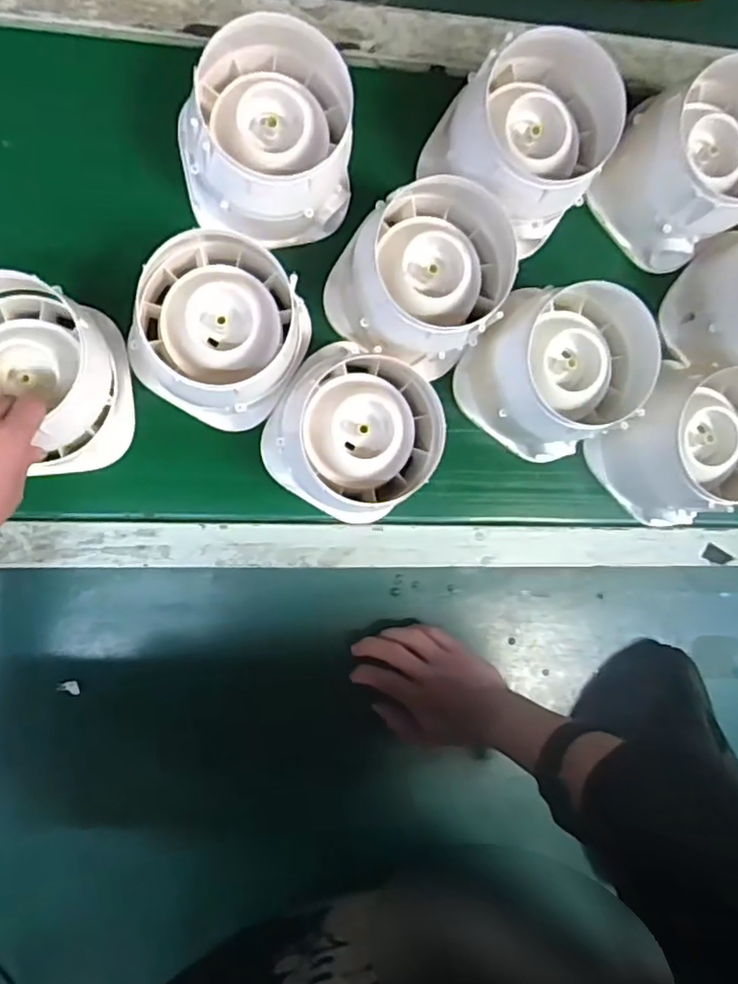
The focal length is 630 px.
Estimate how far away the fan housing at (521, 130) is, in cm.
53.1
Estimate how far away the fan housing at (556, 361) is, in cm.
54.7
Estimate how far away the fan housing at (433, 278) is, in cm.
53.6
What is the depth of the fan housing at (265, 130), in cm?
49.9
